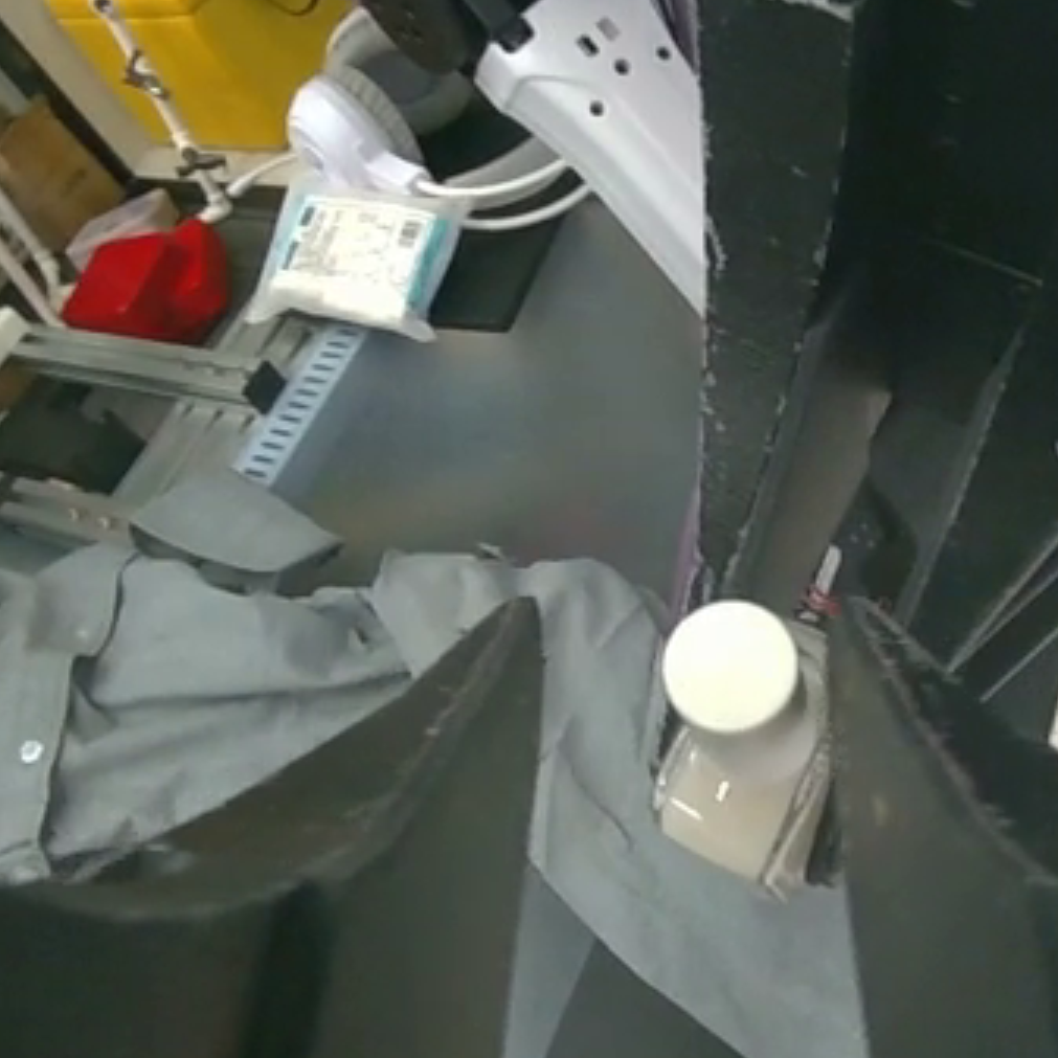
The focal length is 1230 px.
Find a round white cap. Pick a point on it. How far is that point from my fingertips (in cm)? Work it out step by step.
Where the fingertips would meet: at (682, 631), depth: about 14.9 cm
Round white cap: at (729, 657), depth: about 14.0 cm
Ahead = object depth - fingertip depth = 14.0 - 14.9 = -0.9 cm
Right of the fingertips: about 0.5 cm
Down from the fingertips: about 0.2 cm
Straight-line distance = sqrt(ahead^2 + right^2 + down^2) = sqrt((-0.9)^2 + 0.5^2 + 0.2^2) = 1.0 cm
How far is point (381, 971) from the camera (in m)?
0.08
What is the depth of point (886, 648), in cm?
12.4
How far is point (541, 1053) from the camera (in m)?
0.52
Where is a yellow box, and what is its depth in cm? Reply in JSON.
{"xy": [233, 45], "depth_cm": 224.7}
